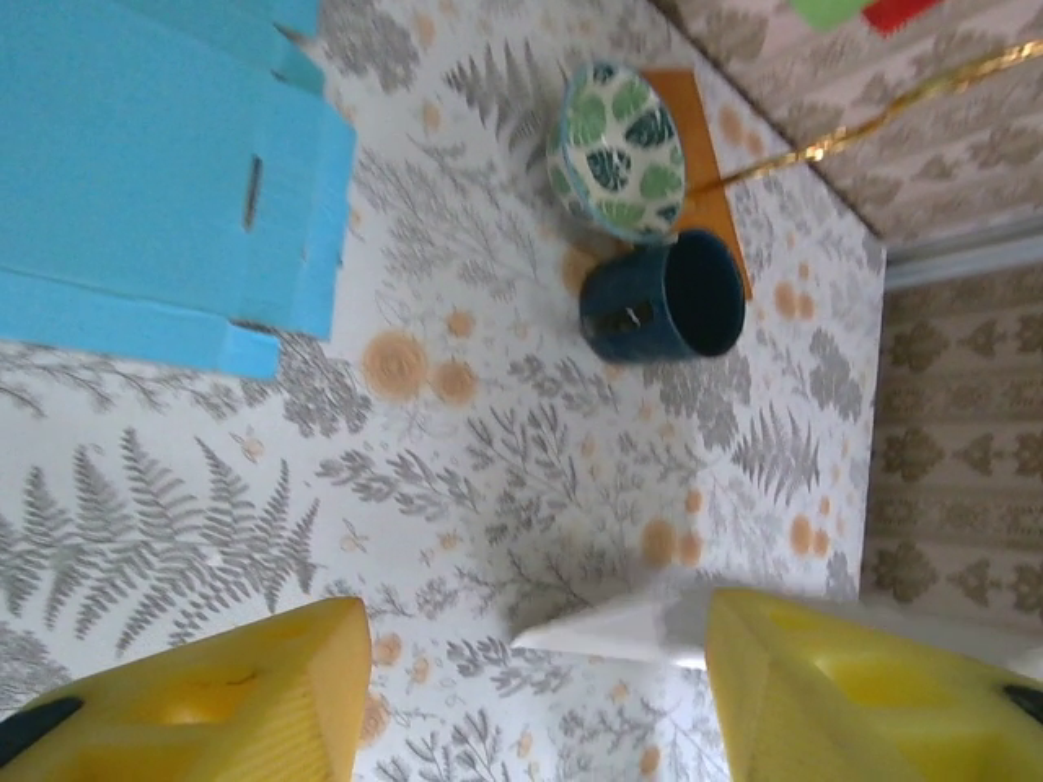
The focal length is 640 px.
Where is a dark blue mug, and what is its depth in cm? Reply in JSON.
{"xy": [664, 302], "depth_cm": 40.0}
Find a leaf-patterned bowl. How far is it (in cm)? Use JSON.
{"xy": [613, 147], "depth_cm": 48.4}
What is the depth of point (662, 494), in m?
0.513
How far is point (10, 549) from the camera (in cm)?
26.2
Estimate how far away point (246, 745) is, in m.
0.058
